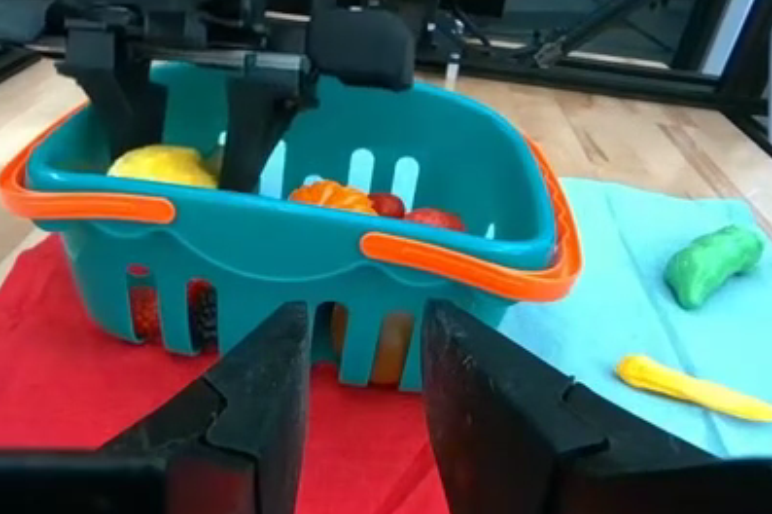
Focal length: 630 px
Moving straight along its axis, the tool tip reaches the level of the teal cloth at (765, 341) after 20.8 cm.
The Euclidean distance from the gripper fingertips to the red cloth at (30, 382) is 21.7 cm.
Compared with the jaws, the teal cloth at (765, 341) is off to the right.
